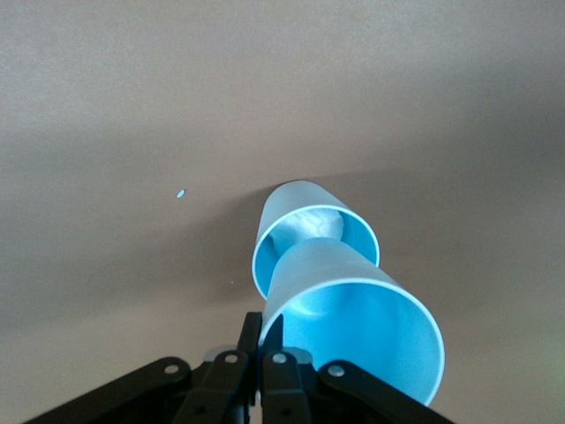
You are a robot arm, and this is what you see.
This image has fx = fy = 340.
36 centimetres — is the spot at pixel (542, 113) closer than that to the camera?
Yes.
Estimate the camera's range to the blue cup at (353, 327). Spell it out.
Twenty centimetres.
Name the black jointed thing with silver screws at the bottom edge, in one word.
Gripper
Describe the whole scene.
Two light blue cups are close together on a plain greyish-beige surface, with the nearer one overlapping the other in view. A black gripper reaches in from the bottom edge, with its fingers at the nearer cup. A tiny light blue speck lies on the surface off to the left.
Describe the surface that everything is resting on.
It is a plain, smooth, greyish-beige surface with soft shadows across it.
